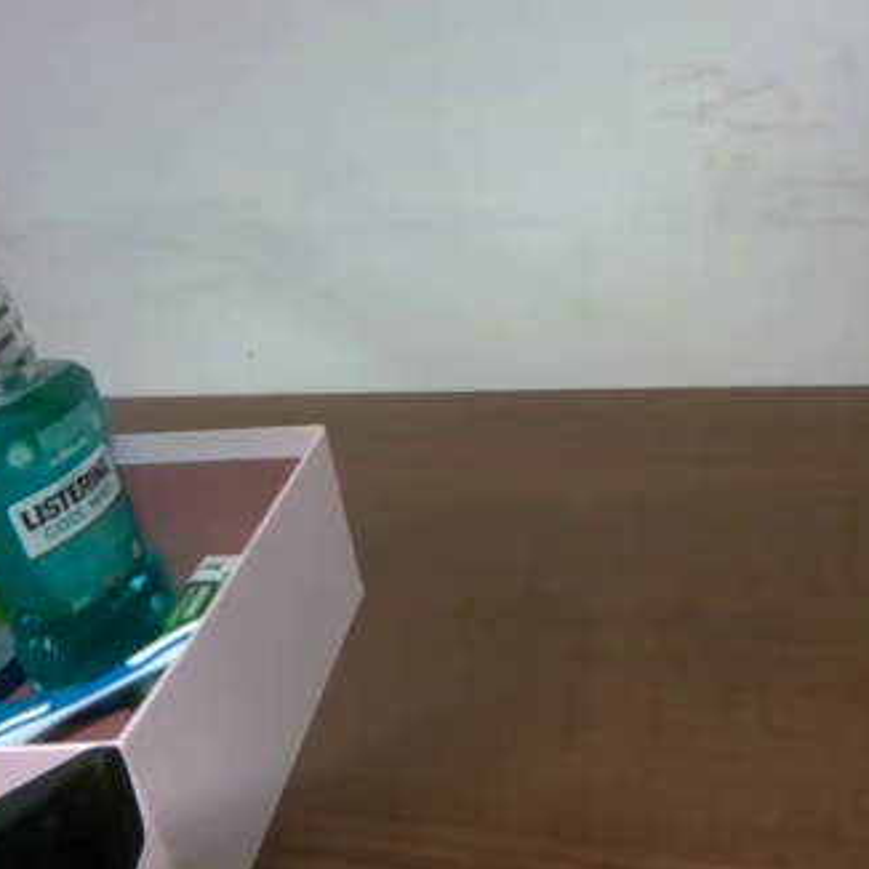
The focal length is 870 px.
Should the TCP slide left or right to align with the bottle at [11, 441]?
left
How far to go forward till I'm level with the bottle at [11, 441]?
about 23.1 centimetres
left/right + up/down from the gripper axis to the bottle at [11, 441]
20.8 centimetres to the left, 5.3 centimetres down
